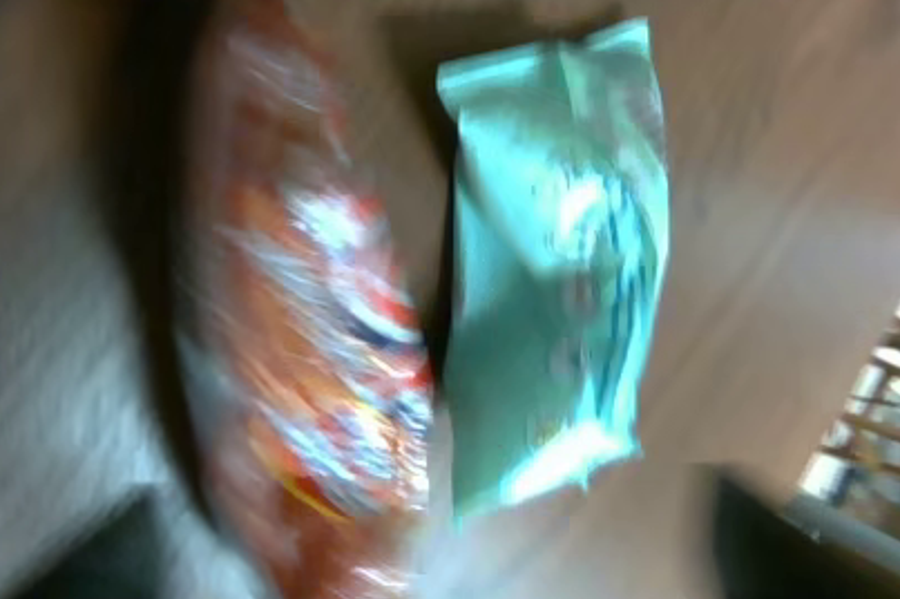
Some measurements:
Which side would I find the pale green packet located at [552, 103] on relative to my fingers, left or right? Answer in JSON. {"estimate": "right"}
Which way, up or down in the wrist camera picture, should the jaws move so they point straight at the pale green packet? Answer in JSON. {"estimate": "up"}
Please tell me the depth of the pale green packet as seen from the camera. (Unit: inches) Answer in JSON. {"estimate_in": 6.5}
